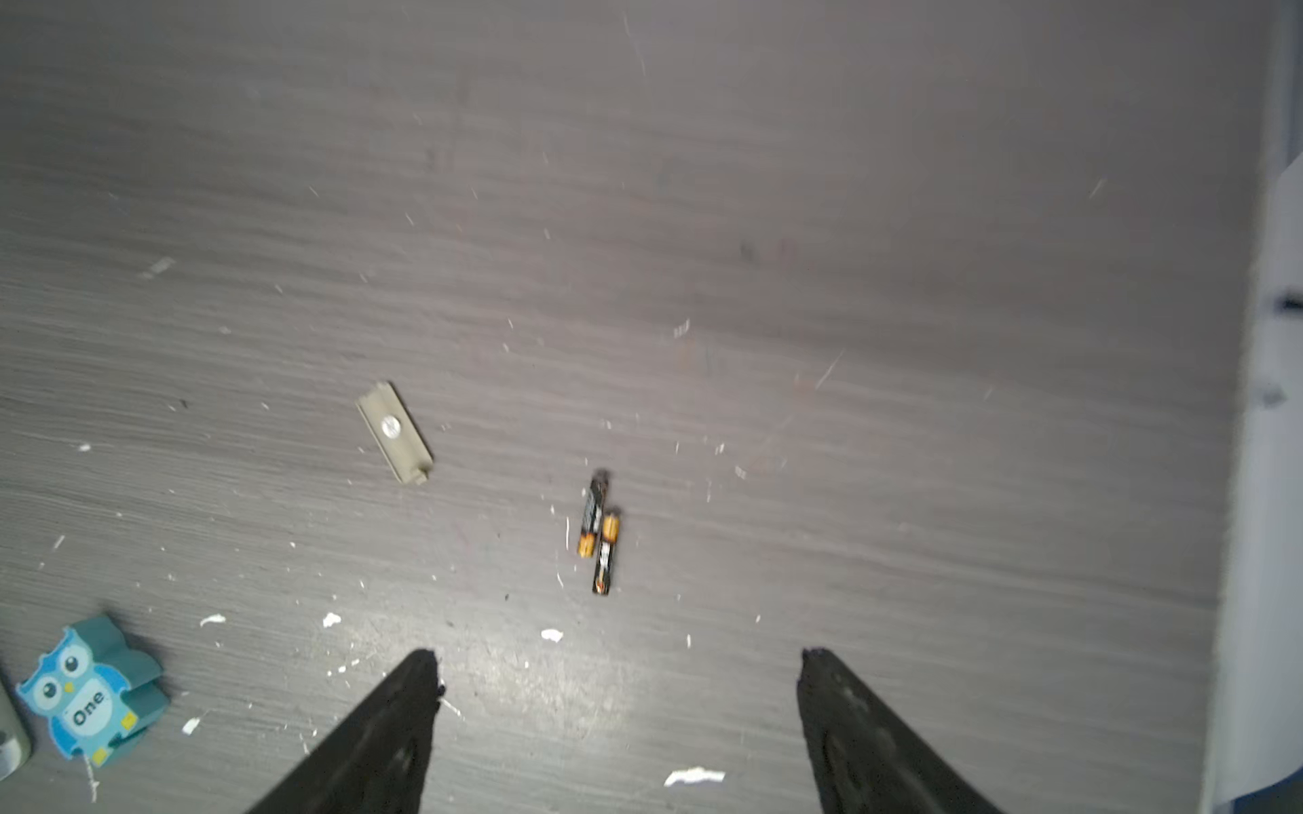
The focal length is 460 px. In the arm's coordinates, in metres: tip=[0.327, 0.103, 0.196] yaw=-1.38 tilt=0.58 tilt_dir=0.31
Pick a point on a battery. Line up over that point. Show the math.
Battery: at (613, 515)
Going straight down, the gripper lands at: (641, 535)
Error right in the image ≈ -0.017 m
Error up in the image ≈ 0.012 m
Image right, in the arm's axes = (cos(yaw), sin(yaw)) = (cos(-1.38), sin(-1.38)) = (0.190, -0.982)
Image up, in the arm's axes = (-sin(yaw), cos(yaw)) = (0.982, 0.190)
Move = error right · image right + error up · image up = -0.017 · (0.190, -0.982) + 0.012 · (0.982, 0.190) = (0.009, 0.019) m
Goal = tip + move = (0.327, 0.103) + (0.009, 0.019) = (0.336, 0.122) m
Length of the move = √(0.009² + 0.019²) = 0.021 m
Lined up already (within 0.02 m)? 0.021 ≥ 0.02, so no
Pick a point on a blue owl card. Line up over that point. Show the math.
Blue owl card: at (92, 688)
Going straight down, the gripper lands at: (641, 535)
Error right in the image ≈ -0.322 m
Error up in the image ≈ -0.080 m
Image right, in the arm's axes = (cos(yaw), sin(yaw)) = (cos(-1.38), sin(-1.38)) = (0.190, -0.982)
Image up, in the arm's axes = (-sin(yaw), cos(yaw)) = (0.982, 0.190)
Move = error right · image right + error up · image up = -0.322 · (0.190, -0.982) + (-0.080) · (0.982, 0.190) = (-0.140, 0.301) m
Goal = tip + move = (0.327, 0.103) + (-0.140, 0.301) = (0.187, 0.404) m
Length of the move = √((-0.140)² + 0.301²) = 0.332 m
Lined up already (within 0.02 m)? 0.332 ≥ 0.02, so no
